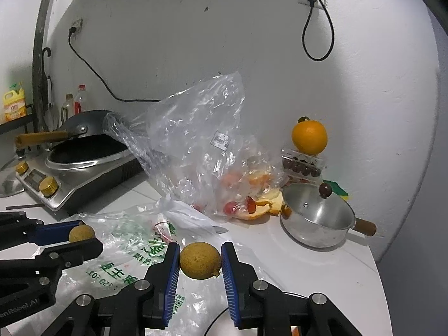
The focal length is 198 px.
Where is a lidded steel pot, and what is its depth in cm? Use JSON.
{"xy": [318, 214], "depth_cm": 36.0}
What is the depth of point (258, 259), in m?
0.296
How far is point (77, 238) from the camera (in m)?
0.136
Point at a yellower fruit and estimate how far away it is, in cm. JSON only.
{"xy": [199, 258], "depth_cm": 10.5}
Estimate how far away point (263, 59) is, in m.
0.448
